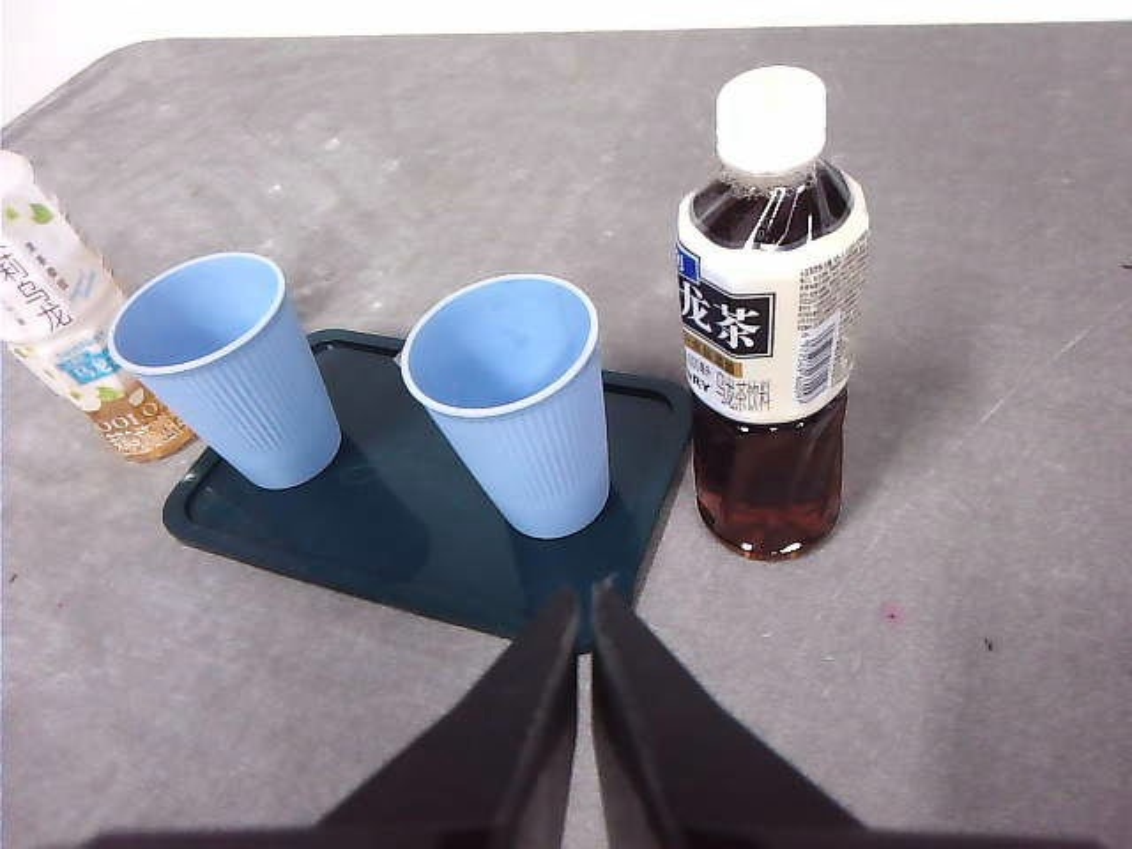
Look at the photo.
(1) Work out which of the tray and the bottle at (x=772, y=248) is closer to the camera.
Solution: the bottle
